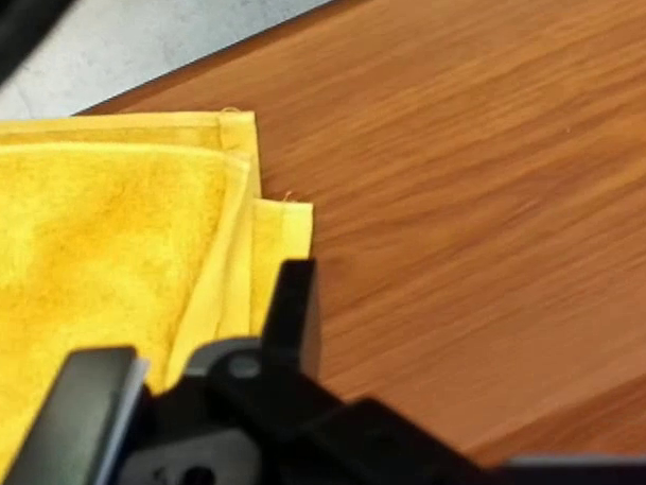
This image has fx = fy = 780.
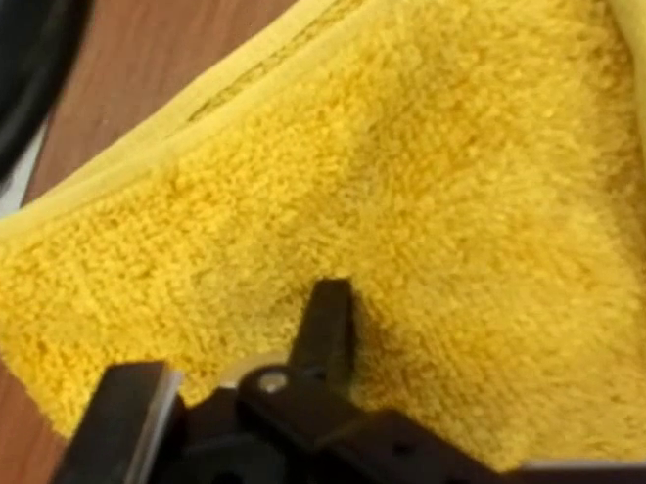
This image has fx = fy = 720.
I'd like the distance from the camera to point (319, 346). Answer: 12.8cm
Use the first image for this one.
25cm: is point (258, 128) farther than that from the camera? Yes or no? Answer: yes
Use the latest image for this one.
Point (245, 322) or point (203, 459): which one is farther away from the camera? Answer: point (245, 322)
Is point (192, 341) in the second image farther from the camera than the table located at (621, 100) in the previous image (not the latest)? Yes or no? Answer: no
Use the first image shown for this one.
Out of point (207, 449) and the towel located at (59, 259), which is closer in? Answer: point (207, 449)
